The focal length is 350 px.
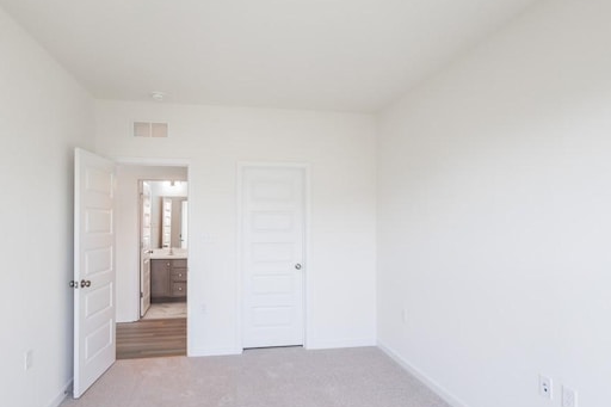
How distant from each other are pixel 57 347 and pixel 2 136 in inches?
64.2

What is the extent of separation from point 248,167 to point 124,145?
1306 mm

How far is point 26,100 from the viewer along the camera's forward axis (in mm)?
2155

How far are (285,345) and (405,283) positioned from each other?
1506 mm

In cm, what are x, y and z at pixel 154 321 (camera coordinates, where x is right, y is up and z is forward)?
(-212, -166, 462)

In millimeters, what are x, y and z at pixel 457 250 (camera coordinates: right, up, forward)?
(1139, -359, 2719)

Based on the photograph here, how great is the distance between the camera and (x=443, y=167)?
2.93m

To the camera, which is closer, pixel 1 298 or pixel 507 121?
pixel 1 298

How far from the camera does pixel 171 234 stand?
653 centimetres

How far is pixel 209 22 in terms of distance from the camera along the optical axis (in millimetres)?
2167

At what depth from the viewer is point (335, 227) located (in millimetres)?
3970

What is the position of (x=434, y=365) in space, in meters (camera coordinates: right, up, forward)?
(1.08, -1.37, 2.96)

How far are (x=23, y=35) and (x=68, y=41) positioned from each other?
26 cm

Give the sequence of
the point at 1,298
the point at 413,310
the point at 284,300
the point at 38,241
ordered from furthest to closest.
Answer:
1. the point at 284,300
2. the point at 413,310
3. the point at 38,241
4. the point at 1,298

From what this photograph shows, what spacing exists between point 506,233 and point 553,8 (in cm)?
126

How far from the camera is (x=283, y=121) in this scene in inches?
153

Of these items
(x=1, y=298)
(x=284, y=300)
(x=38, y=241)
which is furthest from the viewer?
(x=284, y=300)

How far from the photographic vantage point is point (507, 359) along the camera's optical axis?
225 centimetres

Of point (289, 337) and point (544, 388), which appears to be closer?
point (544, 388)

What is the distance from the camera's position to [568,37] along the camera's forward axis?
197cm

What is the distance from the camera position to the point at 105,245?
307 centimetres

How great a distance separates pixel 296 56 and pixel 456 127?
133 cm
